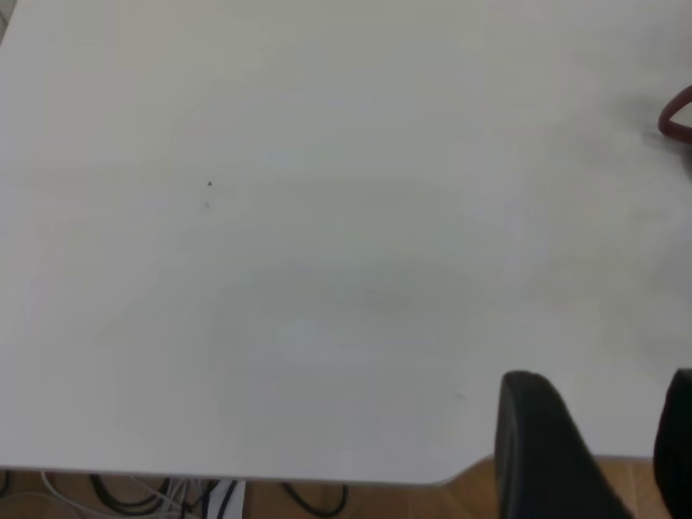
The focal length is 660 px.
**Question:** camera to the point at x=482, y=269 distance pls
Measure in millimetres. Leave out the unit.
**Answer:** 520

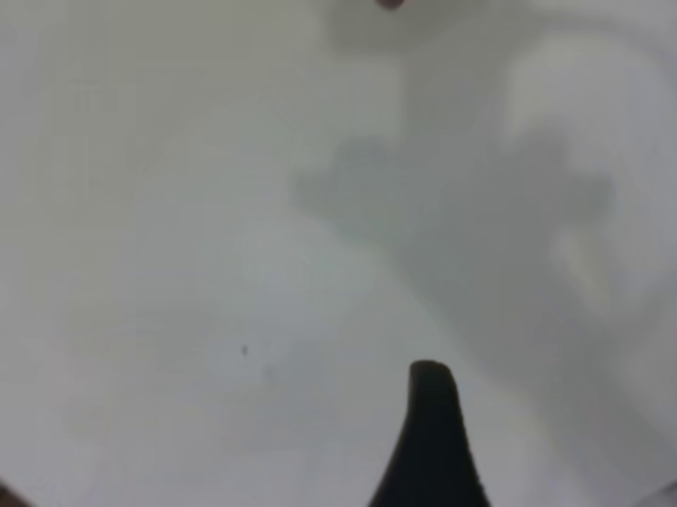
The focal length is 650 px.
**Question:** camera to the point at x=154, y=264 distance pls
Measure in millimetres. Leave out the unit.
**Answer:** 392

